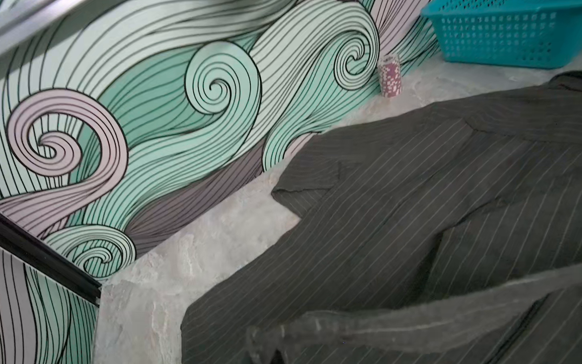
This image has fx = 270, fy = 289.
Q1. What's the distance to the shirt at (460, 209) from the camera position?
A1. In camera coordinates, the shirt at (460, 209) has a depth of 34.6 centimetres.

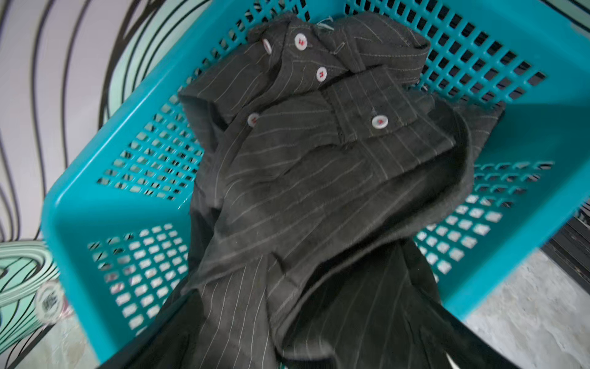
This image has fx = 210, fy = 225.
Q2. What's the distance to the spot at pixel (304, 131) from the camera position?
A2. In camera coordinates, the spot at pixel (304, 131) has a depth of 15.7 centimetres.

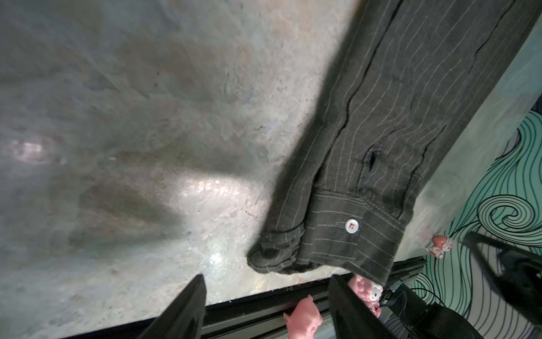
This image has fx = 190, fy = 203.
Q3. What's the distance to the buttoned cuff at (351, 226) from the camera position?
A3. In camera coordinates, the buttoned cuff at (351, 226) has a depth of 16.8 centimetres.

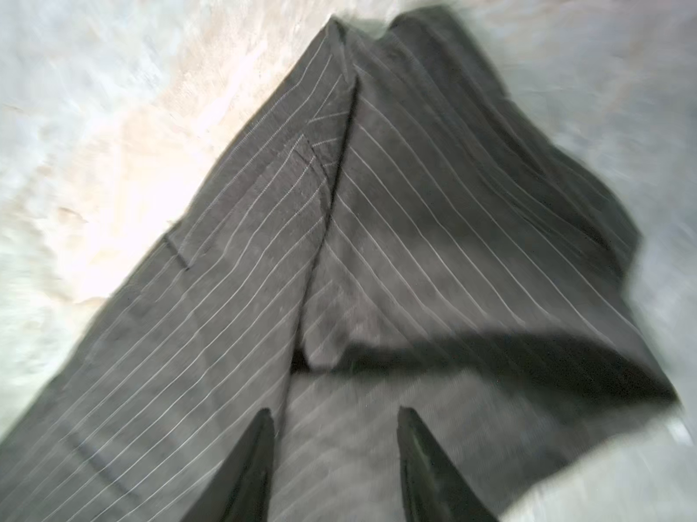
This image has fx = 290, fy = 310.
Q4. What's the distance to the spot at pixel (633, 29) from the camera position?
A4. In camera coordinates, the spot at pixel (633, 29) has a depth of 16.4 centimetres.

